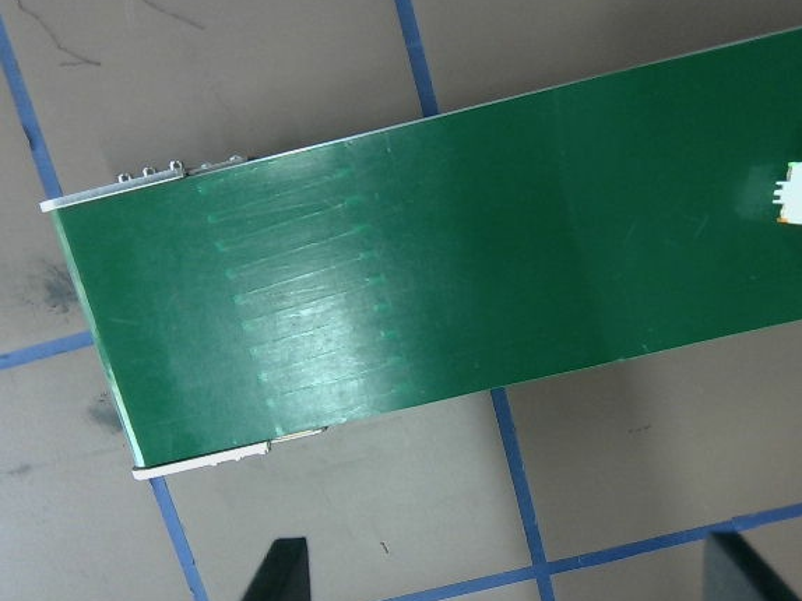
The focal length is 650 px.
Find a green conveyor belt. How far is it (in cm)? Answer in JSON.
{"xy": [576, 225], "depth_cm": 34.5}
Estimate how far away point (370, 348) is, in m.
0.355
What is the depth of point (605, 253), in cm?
34.7
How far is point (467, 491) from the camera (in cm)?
44.4
